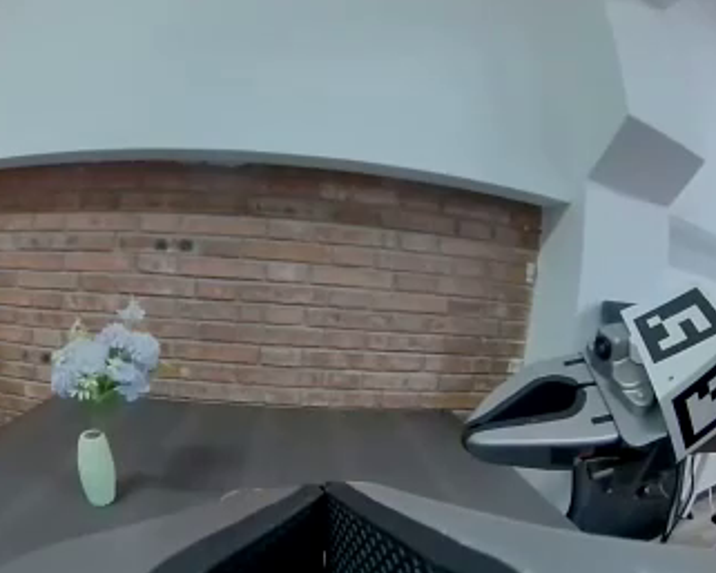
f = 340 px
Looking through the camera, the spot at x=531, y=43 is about 868 millimeters away.
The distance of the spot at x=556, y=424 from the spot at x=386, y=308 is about 768 millimeters.
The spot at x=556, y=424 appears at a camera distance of 197 millimeters.
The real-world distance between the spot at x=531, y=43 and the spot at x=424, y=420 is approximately 1180 millimeters.
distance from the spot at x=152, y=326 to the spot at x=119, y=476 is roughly 457 millimeters
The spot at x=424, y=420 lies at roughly 913 millimeters from the camera.
